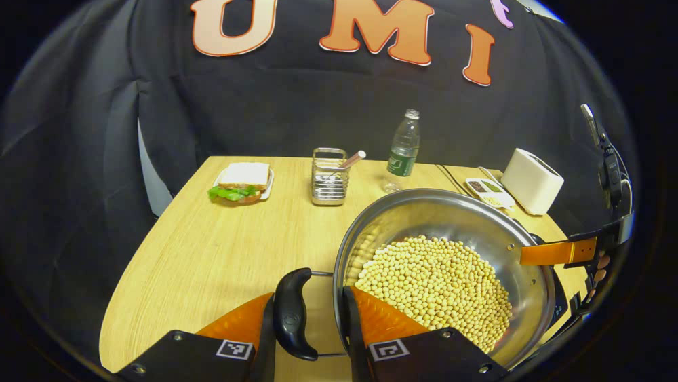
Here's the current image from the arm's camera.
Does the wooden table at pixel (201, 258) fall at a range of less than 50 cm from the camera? Yes.
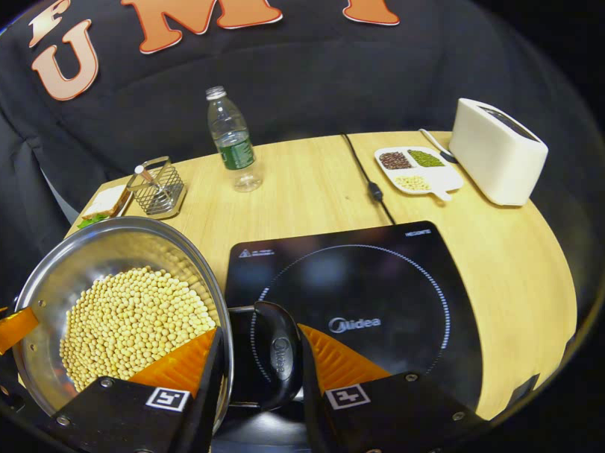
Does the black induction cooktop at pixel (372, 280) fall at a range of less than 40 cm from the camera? Yes.
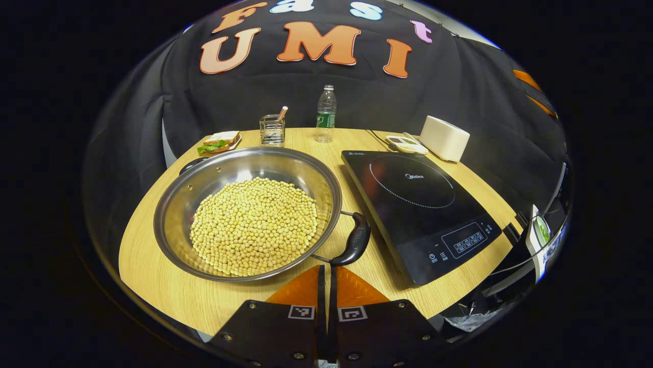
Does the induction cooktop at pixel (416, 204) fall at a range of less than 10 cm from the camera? No.
